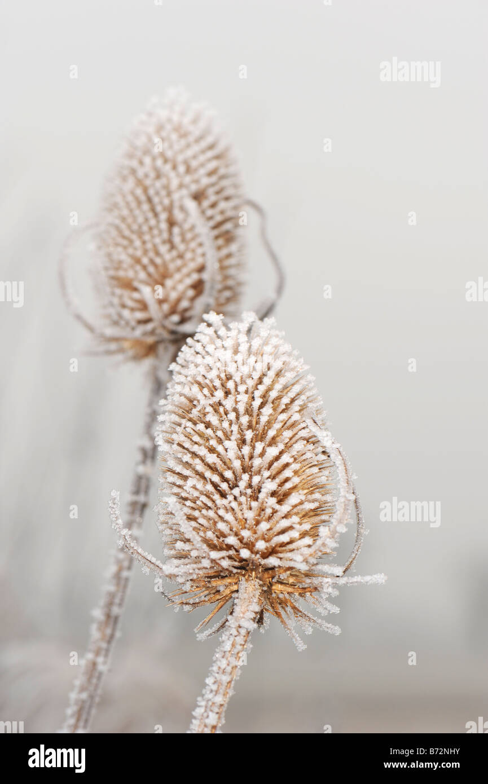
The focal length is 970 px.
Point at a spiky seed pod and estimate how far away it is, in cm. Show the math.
Location: (249, 494)
Endpoints: (217, 730), (242, 316)
Span in pixels = sqrt((242 - 217)^2 + (730 - 316)^2) = 415 px
True span: about 10.1 cm
Depth = focal length * true span / span in pixels = 970 * 10.1 / 415 = 23.6 cm
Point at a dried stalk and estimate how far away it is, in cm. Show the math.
Location: (118, 567)
Endpoints: (80, 730), (171, 347)
Span in pixels = sqrt((171 - 80)^2 + (730 - 347)^2) = 394 px
True span: about 12.5 cm
Depth = focal length * true span / span in pixels = 970 * 12.5 / 394 = 30.8 cm
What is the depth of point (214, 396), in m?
0.236
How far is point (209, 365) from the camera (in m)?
0.237
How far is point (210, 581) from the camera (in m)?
0.237
